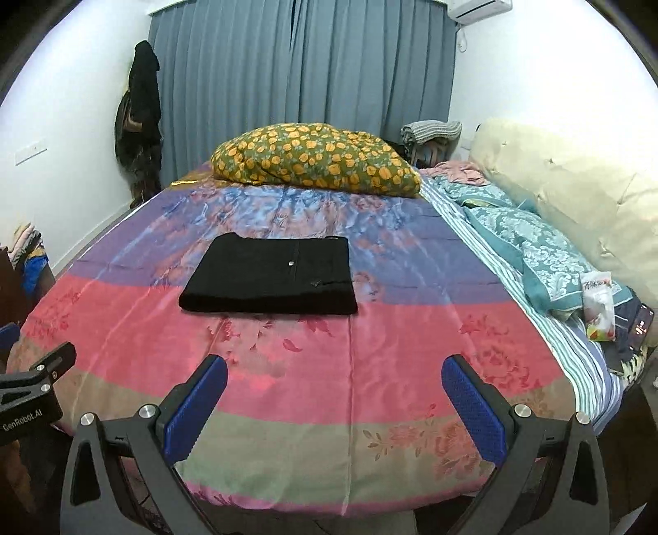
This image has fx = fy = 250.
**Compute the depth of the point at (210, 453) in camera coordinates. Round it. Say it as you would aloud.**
twenty-two centimetres

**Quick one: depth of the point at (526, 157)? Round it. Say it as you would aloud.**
eighty-seven centimetres

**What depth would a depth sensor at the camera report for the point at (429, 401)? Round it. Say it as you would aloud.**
thirty-one centimetres

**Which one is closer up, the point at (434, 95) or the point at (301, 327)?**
the point at (301, 327)

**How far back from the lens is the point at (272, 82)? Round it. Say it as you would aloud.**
one hundred seventy-five centimetres

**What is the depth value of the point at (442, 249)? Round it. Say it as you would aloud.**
sixty-nine centimetres

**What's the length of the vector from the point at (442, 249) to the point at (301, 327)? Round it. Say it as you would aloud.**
fifty centimetres

